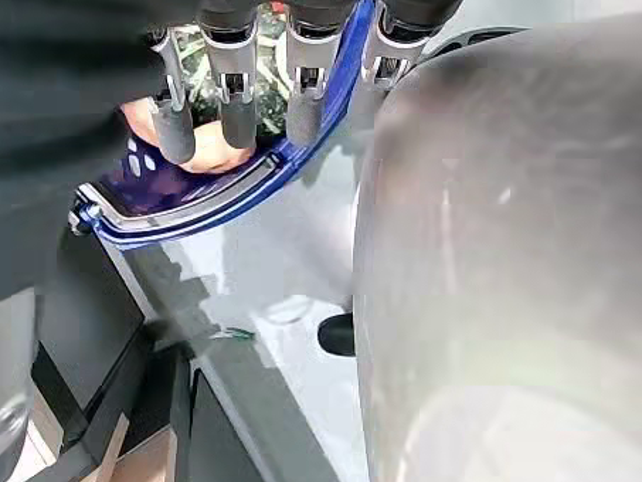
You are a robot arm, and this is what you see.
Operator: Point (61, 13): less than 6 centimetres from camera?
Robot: yes
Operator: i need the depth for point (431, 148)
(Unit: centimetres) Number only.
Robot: 14.7
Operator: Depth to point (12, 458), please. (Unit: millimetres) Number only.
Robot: 76
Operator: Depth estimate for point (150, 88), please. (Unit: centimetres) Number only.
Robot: 6.1
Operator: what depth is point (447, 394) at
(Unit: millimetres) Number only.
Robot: 109
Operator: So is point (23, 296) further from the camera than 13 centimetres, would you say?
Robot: no
